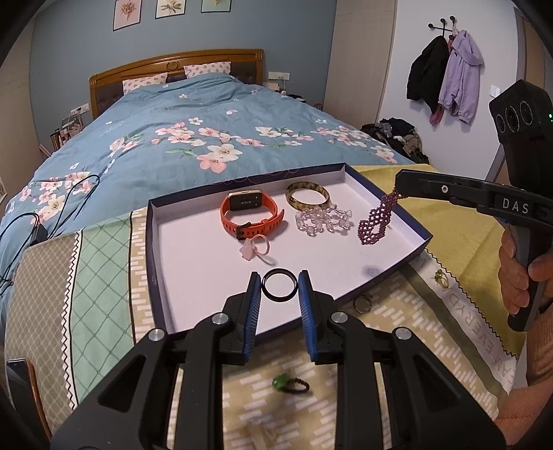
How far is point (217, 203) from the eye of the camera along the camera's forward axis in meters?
0.264

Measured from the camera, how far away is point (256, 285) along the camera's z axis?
0.109m

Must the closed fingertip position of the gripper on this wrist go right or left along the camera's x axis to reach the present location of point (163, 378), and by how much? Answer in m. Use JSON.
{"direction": "left", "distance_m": 0.039}

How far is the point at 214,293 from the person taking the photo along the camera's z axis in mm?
178

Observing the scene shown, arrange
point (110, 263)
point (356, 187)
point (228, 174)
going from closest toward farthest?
point (110, 263), point (356, 187), point (228, 174)

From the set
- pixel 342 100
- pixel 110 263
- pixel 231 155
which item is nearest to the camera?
pixel 110 263

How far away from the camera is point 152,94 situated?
1265 millimetres

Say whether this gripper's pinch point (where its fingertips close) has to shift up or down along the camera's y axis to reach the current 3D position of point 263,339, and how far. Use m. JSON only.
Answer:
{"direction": "down", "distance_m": 0.050}

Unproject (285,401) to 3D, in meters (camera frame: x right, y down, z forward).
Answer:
(0.005, 0.129, 0.114)

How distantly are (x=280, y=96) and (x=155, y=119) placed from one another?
36.80 inches

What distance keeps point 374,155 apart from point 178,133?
2.215 ft

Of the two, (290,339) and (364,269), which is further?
(364,269)

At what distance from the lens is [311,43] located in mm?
1784

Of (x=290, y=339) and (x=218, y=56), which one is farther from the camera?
(x=218, y=56)

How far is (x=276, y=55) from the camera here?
1.792 m

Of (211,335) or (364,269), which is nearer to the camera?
(211,335)

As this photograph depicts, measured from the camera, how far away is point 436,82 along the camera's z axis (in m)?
0.946

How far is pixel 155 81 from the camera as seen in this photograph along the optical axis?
4.388ft

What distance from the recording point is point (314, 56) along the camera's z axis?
1.924 meters

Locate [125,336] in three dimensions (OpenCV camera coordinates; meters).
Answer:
(-0.133, 0.098, 0.130)

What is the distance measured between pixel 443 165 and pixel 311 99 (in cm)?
177.2

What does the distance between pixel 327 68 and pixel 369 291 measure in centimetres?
279.3

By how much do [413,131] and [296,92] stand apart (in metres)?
1.464

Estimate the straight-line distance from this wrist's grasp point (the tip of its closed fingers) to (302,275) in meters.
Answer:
0.019

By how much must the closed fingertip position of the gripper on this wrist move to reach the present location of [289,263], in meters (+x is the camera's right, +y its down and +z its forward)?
(0.011, 0.005, 0.081)

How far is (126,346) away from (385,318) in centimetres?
23.6

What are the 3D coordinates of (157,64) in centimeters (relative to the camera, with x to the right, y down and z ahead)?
(-113.6, -148.5, 133.1)
